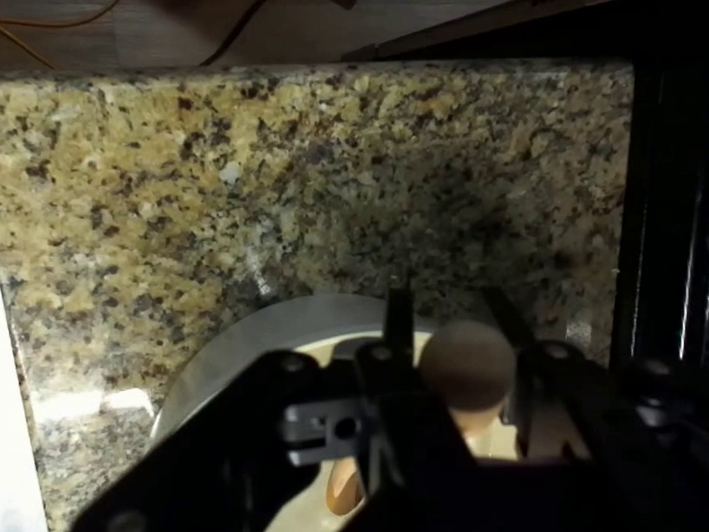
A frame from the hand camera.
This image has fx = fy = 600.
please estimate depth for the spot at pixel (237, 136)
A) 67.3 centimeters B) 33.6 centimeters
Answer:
B
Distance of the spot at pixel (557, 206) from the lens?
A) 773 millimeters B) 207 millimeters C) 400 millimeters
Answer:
C
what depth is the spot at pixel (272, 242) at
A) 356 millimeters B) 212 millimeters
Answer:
A
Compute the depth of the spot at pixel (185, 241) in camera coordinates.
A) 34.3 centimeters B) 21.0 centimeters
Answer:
A
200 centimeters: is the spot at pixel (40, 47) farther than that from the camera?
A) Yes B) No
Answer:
B
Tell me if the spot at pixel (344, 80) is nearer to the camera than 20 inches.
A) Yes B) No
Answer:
A
